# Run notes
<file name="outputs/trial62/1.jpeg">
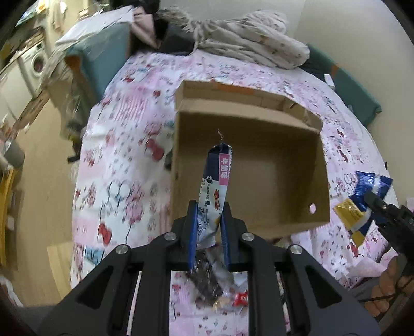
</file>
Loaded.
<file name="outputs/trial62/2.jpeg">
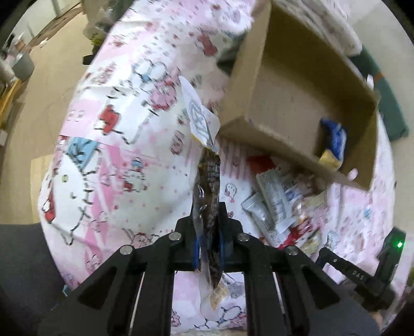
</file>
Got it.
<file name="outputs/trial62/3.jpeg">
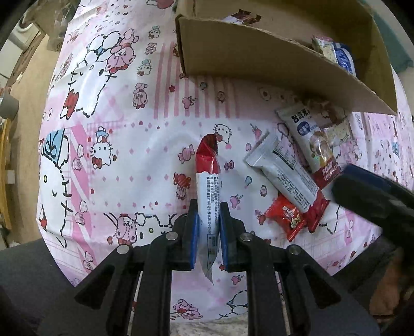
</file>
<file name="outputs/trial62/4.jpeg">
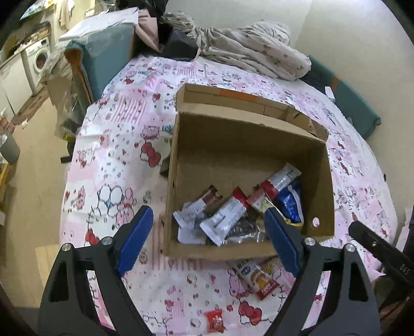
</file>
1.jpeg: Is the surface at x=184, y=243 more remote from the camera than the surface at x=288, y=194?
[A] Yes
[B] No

B

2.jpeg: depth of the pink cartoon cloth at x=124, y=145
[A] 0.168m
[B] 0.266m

A

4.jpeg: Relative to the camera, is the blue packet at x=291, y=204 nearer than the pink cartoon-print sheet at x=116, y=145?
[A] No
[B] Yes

B

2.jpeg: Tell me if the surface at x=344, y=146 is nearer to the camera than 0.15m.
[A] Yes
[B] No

B

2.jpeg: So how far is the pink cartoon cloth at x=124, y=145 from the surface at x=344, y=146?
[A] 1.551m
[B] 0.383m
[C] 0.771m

B

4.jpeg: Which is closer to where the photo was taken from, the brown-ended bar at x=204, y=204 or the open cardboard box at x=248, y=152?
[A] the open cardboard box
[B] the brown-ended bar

B

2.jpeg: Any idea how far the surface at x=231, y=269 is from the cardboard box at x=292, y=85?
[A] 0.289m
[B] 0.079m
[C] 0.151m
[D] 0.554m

A

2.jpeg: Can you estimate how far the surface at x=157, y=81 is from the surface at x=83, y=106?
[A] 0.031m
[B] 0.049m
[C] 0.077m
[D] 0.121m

D

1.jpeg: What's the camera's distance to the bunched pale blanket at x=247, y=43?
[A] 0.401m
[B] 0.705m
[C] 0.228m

B

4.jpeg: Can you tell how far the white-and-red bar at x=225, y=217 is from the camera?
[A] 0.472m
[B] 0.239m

B

